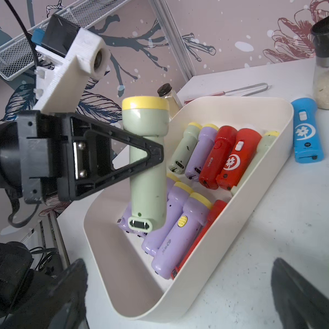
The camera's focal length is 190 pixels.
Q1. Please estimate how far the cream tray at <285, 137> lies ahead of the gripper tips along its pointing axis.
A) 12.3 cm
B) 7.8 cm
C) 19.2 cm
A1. C)

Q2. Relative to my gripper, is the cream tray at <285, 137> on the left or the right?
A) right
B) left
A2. A)

